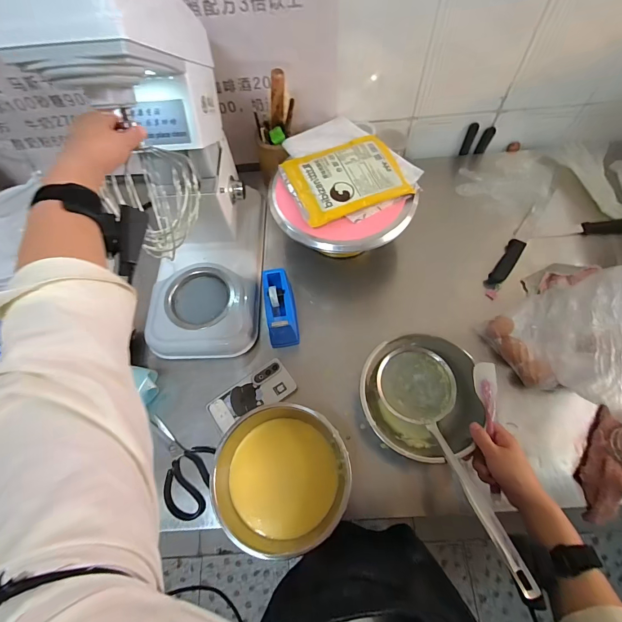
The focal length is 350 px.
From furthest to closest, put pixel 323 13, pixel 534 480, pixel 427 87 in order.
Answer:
pixel 427 87
pixel 323 13
pixel 534 480

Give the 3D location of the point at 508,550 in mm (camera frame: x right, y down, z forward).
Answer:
(228, 277, 402)

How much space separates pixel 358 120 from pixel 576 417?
747 millimetres

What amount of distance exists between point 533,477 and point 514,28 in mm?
790

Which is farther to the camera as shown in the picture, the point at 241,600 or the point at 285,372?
the point at 241,600

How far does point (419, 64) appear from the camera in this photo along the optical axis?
0.710m

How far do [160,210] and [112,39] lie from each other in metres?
0.250

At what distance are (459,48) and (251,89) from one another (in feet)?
1.396

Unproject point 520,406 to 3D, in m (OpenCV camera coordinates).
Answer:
(0.383, 0.175, 0.635)

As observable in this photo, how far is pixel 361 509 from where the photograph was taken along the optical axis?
0.587m

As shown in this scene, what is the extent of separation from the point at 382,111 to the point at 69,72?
2.077 feet

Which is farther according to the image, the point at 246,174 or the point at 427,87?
the point at 246,174

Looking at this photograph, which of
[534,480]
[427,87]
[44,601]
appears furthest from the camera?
[427,87]

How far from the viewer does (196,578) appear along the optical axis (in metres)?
1.159

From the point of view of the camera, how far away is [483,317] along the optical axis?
731 millimetres

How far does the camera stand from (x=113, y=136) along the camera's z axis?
405 mm

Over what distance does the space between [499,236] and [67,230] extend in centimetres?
81.2

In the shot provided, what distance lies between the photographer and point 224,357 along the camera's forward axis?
702 mm

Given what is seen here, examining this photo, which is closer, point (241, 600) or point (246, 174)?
point (246, 174)

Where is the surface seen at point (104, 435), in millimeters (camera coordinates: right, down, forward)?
(-124, 75, 209)

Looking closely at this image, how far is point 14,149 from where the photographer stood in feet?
2.610

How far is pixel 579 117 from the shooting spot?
32.07 inches

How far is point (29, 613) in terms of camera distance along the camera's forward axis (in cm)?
14.2
